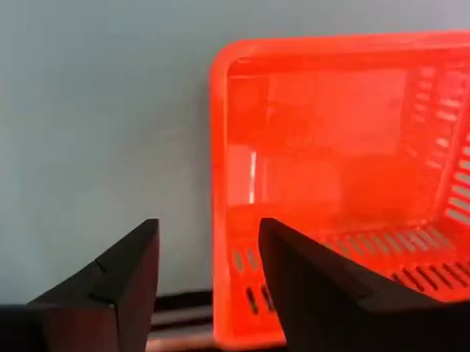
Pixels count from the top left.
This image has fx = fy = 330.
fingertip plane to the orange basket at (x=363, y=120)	6 cm
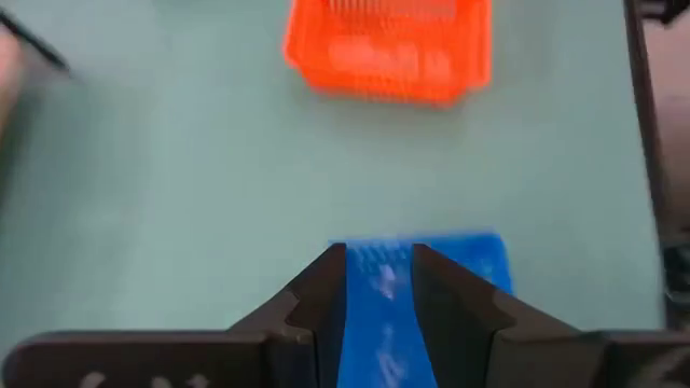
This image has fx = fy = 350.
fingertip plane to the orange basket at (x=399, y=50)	24 cm
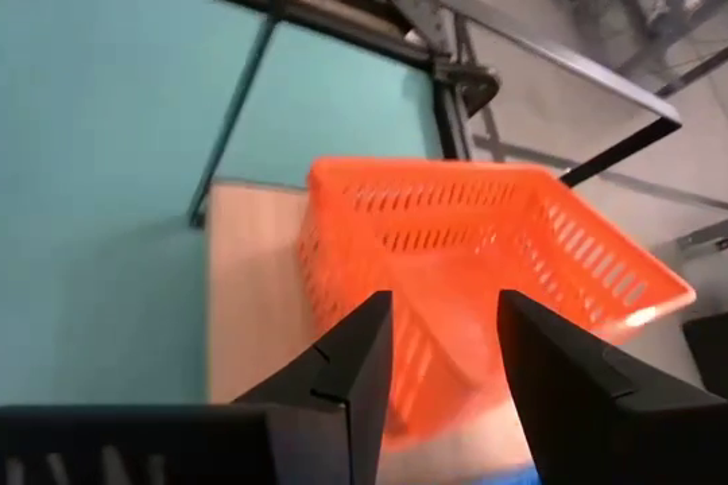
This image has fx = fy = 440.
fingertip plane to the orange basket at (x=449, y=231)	13 cm
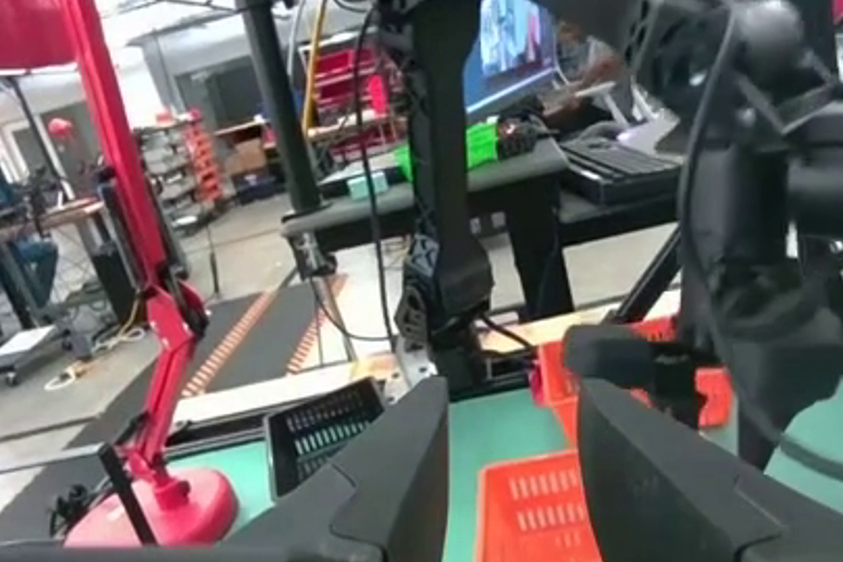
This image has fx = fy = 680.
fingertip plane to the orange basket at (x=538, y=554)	26 cm
